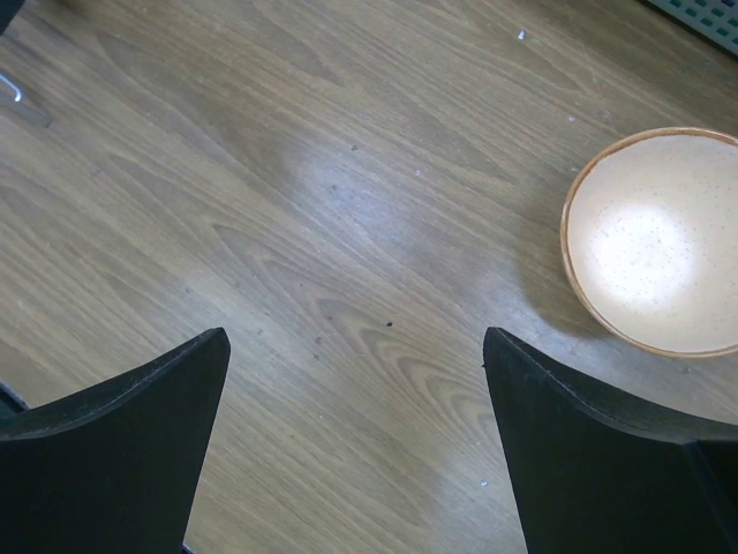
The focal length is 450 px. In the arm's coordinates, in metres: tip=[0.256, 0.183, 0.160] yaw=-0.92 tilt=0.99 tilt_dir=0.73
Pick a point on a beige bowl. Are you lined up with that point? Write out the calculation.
Beige bowl: pixel (649, 224)
Going straight down, the gripper lands at: (391, 334)
Offset right in the picture ≈ 0.156 m
Offset up in the picture ≈ 0.063 m
Picture right, in the arm's axes = (cos(yaw), sin(yaw)) = (cos(-0.92), sin(-0.92)) = (0.606, -0.796)
Picture up, in the arm's axes = (-sin(yaw), cos(yaw)) = (0.796, 0.606)
Move = offset right × picture right + offset up × picture up = 0.156 × (0.606, -0.796) + 0.063 × (0.796, 0.606) = (0.145, -0.086) m
Goal = tip + move = (0.256, 0.183) + (0.145, -0.086) = (0.401, 0.097) m
Distance to move = √(0.145² + (-0.086)²) = 0.169 m
Lined up (within 0.02 m)? 0.169 ≥ 0.02, so no
